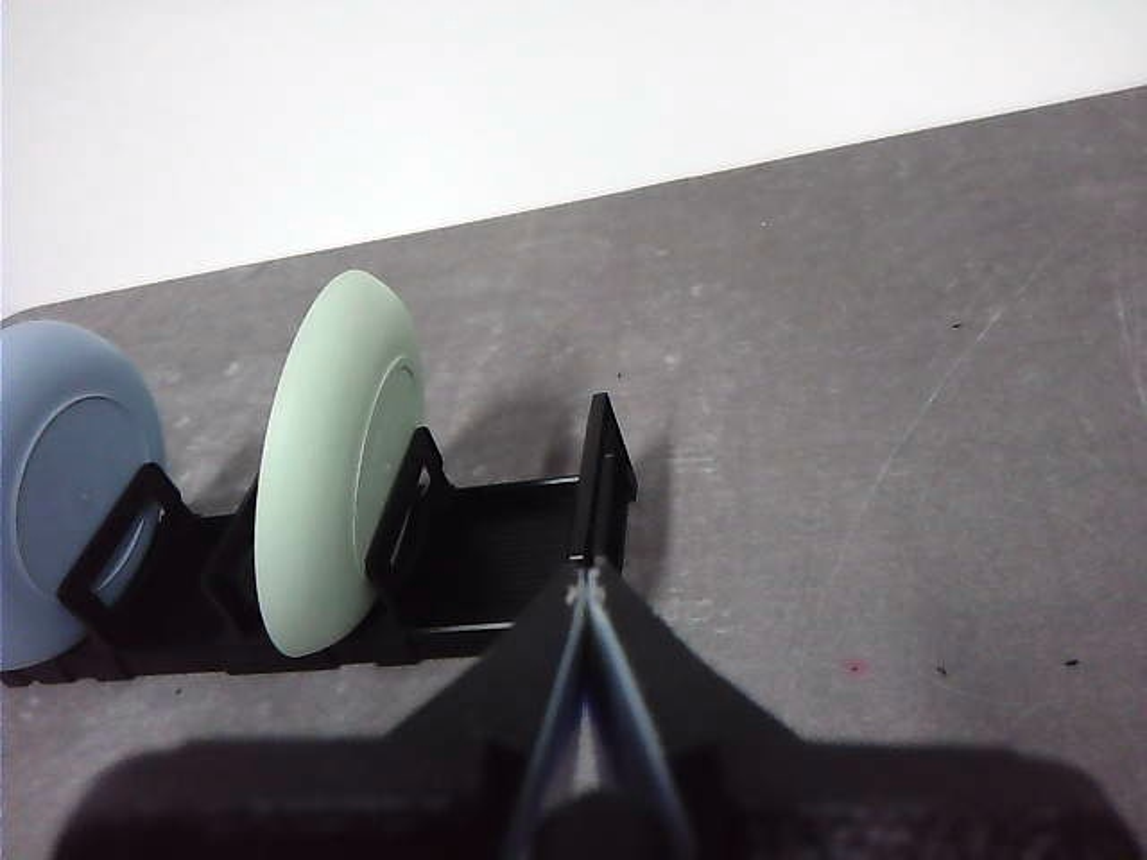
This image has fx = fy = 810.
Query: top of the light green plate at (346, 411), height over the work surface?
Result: 19.0 cm
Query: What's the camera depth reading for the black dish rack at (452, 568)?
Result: 48.0 cm
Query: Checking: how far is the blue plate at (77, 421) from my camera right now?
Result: 45.0 cm
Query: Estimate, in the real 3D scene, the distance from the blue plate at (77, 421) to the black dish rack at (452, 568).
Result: 22.2 cm
